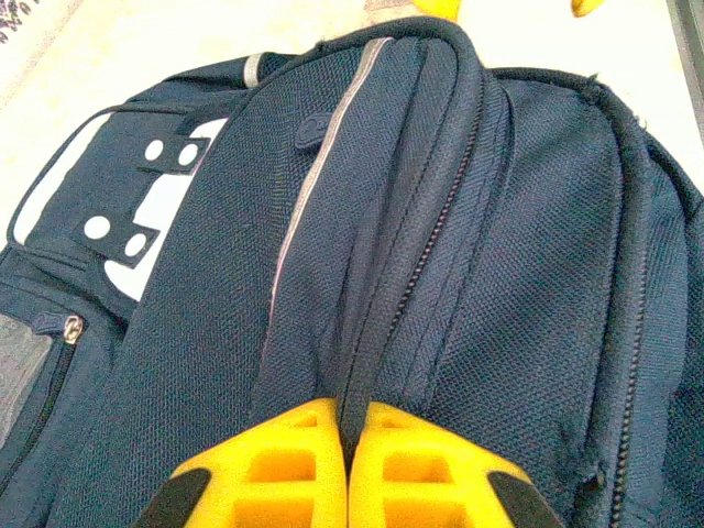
Query: So how far away from us is the point at [480, 254] in this picture? Report lengths in mm. No need to be exact.
Result: 105 mm
Query: Camera-to-point at [164, 277] range? Report lengths in mm. No need to be exact.
Result: 166 mm
Query: What depth does the camera see the point at [320, 315] at? Report lengths in mm. No need to be exact.
Result: 114 mm
